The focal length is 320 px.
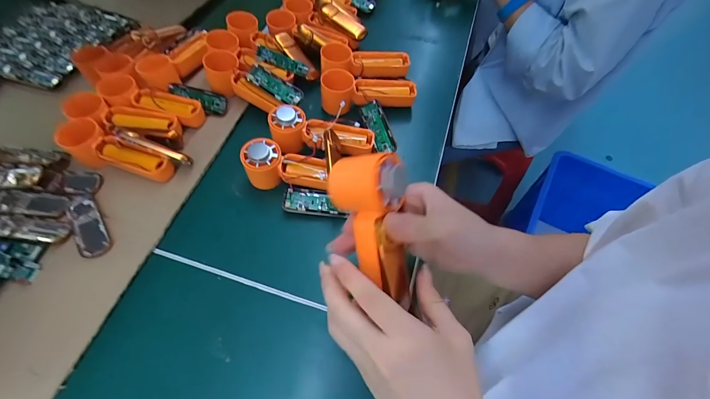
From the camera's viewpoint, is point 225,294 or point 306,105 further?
point 306,105

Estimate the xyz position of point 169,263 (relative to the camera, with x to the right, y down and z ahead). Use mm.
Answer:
(-197, 68, 338)

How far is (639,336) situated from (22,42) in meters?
0.834

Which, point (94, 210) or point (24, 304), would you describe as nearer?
point (24, 304)

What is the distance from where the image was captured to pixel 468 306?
45.3 centimetres

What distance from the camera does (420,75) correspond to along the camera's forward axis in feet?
1.936

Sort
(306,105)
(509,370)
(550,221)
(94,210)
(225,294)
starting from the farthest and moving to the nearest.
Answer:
1. (550,221)
2. (306,105)
3. (94,210)
4. (225,294)
5. (509,370)

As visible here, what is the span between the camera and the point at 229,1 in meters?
0.659

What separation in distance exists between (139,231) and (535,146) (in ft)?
2.518

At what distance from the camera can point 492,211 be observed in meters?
1.082

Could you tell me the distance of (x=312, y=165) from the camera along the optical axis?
0.373m

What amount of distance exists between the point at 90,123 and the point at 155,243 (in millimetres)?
165

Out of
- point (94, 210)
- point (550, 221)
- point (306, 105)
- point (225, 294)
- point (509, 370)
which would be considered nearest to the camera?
point (509, 370)

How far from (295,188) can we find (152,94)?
235 mm

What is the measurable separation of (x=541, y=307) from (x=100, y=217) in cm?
46.5

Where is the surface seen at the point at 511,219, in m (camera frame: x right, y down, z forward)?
(0.509, 0.067, 1.038)

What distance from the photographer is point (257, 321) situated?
1.025 feet

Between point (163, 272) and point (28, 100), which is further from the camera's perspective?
point (28, 100)

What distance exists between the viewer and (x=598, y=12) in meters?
0.457

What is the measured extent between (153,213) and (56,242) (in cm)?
9.2

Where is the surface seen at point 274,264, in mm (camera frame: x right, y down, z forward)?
(-86, 70, 339)

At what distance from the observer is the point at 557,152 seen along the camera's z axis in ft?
2.917

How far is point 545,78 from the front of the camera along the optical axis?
557 mm
